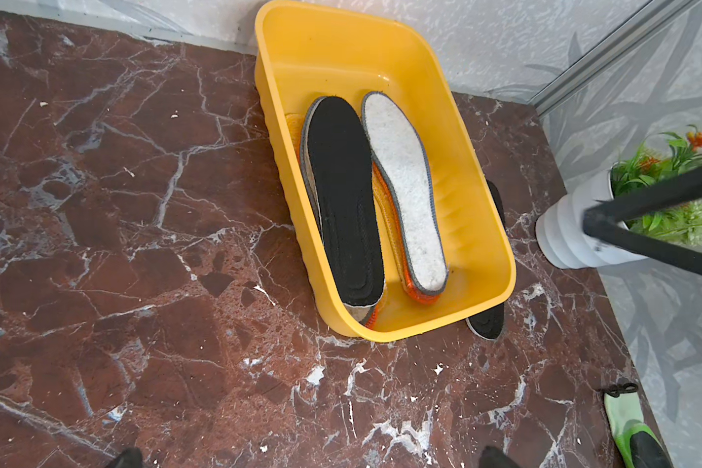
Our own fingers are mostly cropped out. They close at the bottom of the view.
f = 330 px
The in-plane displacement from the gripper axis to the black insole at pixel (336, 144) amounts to 0.03 metres to the right and 0.04 metres up.
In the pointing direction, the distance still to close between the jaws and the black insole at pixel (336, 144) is 0.33 metres.
